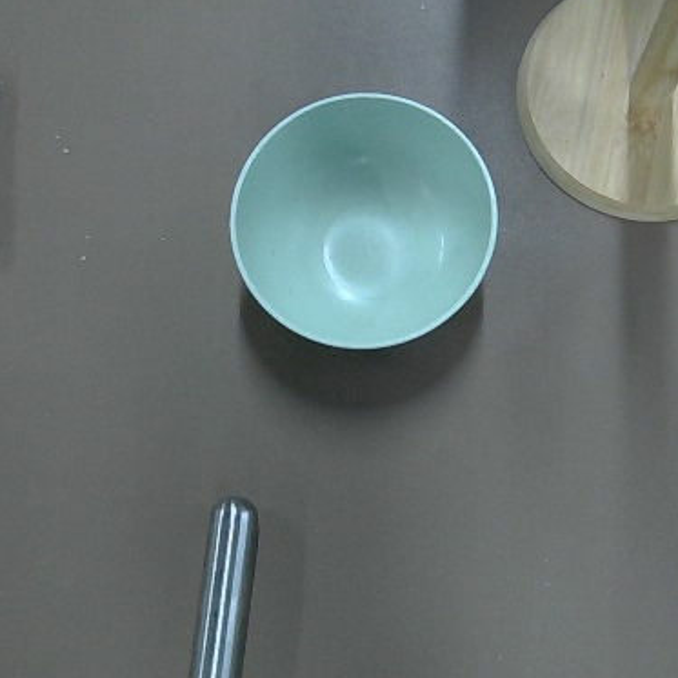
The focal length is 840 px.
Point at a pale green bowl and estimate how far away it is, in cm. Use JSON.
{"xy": [362, 202], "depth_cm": 47.4}
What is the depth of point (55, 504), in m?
0.456
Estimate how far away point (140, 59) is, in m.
0.504
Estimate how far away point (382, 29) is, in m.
0.502
